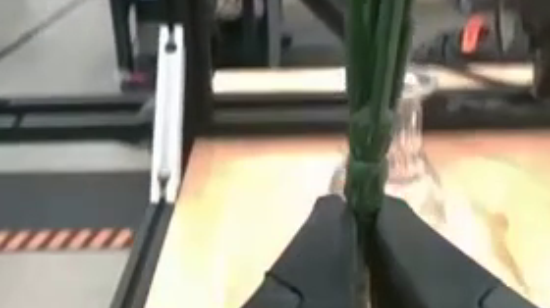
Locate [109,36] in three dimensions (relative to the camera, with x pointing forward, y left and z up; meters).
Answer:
(3.789, 0.982, 0.705)

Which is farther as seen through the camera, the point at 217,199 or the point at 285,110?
the point at 285,110

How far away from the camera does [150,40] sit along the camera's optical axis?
8.793 ft

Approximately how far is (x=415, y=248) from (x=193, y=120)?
19.94 inches

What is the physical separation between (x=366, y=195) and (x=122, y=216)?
2049 millimetres

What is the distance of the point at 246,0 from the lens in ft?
8.91

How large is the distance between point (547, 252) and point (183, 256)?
0.788 ft

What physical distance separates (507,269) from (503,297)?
0.36 metres

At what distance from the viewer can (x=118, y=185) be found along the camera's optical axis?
2.27 meters

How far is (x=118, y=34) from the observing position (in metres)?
2.63

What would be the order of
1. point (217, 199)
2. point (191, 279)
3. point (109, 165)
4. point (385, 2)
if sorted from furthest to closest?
point (109, 165), point (217, 199), point (191, 279), point (385, 2)

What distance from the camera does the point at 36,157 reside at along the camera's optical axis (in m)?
2.50

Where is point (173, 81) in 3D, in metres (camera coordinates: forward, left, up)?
(0.529, 0.083, 0.061)

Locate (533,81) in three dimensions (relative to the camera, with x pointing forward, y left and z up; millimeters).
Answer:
(610, -255, 72)

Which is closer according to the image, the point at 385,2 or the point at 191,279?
the point at 385,2

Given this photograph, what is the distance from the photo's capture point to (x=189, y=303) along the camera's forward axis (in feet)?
1.27

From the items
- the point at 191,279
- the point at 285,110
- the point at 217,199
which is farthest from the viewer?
the point at 285,110

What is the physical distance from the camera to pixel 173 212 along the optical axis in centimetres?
48.1

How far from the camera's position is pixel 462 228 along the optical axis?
17.54 inches

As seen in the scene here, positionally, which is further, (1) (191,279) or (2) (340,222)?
(1) (191,279)

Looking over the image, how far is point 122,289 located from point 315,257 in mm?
343

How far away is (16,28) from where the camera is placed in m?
3.96

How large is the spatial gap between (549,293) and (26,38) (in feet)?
12.80
